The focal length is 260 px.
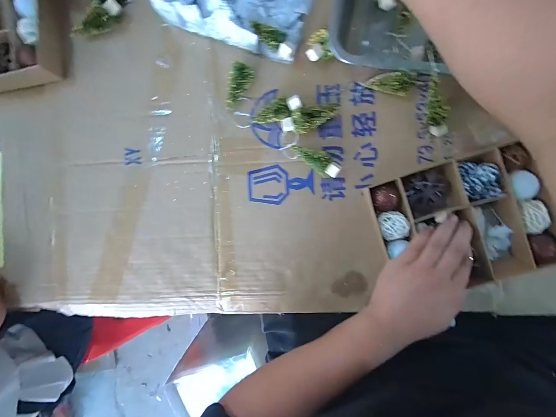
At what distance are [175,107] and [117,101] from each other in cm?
9.1

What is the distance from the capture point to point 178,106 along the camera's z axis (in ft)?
1.318

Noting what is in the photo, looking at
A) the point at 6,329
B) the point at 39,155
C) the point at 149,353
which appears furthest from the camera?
the point at 149,353

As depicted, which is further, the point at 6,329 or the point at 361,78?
the point at 6,329

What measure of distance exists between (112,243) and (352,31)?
0.481 m

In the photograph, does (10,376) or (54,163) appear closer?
(54,163)

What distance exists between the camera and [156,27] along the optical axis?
396 mm

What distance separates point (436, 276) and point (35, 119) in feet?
2.026

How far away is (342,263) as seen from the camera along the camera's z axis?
1.289 ft

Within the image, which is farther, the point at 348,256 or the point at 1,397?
the point at 1,397

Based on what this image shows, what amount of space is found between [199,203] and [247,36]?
0.810ft

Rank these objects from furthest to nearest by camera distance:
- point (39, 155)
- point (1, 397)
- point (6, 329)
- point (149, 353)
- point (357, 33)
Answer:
1. point (149, 353)
2. point (6, 329)
3. point (1, 397)
4. point (39, 155)
5. point (357, 33)

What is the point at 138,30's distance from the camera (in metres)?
0.397

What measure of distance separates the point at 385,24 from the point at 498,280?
1.286ft

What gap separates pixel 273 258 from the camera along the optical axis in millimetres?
398

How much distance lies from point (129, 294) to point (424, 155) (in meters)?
0.492

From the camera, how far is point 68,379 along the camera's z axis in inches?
23.73

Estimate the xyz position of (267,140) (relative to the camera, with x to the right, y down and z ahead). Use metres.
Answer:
(-0.016, -0.101, 0.391)

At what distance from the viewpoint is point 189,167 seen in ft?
1.311

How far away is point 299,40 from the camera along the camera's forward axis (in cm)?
37.9

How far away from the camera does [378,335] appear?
308 mm

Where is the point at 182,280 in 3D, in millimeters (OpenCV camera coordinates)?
(-148, 111, 408)

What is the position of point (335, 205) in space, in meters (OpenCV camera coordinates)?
(0.085, -0.004, 0.390)
